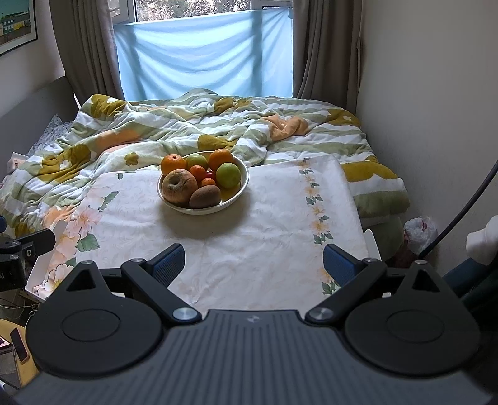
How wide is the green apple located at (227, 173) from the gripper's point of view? For the green apple located at (227, 173), the width is 5.2 cm.
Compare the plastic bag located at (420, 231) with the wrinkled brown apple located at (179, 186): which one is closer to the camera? Of the wrinkled brown apple located at (179, 186) and the plastic bag located at (420, 231), the one nearer the lens is the wrinkled brown apple.
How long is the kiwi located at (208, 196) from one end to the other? Lengthwise, the kiwi located at (208, 196) comes in at around 5.9 cm.
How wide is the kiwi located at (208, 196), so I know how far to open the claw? Measured across, the kiwi located at (208, 196) comes to 3.9 cm.
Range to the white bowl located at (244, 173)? The white bowl located at (244, 173) lies at roughly 49.8 cm from the camera.
